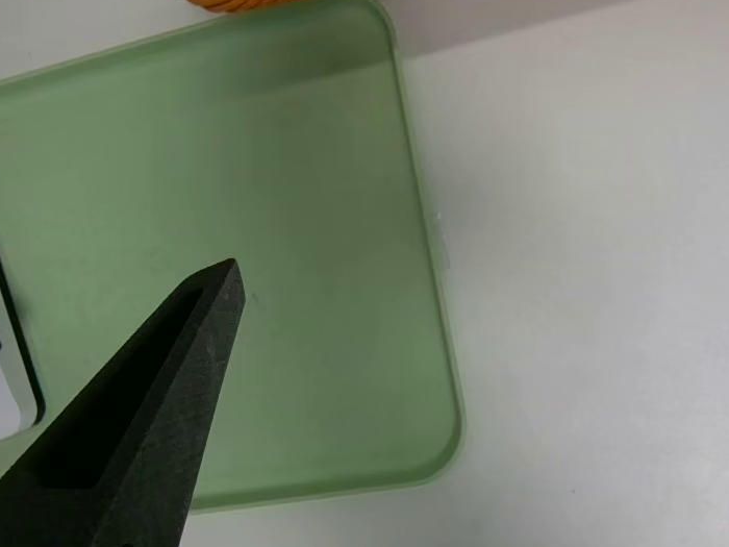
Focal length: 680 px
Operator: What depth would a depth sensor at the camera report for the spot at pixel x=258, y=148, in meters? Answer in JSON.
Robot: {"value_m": 0.395}
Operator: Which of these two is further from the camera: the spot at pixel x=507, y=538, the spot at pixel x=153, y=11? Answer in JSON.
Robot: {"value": "spot at pixel x=153, y=11"}
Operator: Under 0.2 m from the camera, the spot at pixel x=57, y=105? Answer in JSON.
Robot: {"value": false}
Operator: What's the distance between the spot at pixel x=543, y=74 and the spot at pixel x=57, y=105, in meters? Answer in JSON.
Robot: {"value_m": 0.288}
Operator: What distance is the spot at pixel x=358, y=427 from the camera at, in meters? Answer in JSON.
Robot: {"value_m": 0.374}
